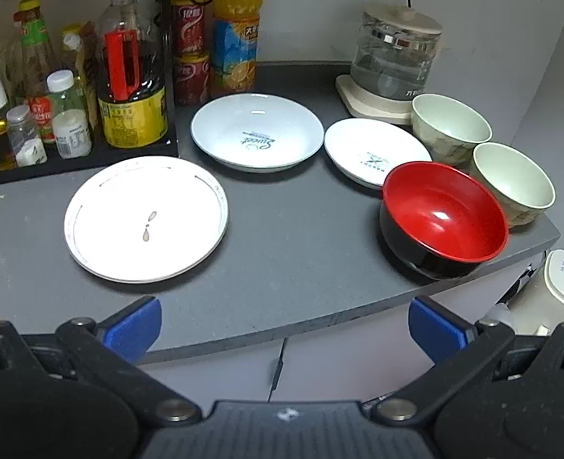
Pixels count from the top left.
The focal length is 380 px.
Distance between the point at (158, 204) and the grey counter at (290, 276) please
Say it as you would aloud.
nineteen centimetres
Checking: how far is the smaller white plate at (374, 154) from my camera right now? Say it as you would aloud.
fifty-nine centimetres
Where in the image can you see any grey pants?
grey pants not visible
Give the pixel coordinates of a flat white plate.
(146, 218)
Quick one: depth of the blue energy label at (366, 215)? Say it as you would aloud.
no blue energy label in this image
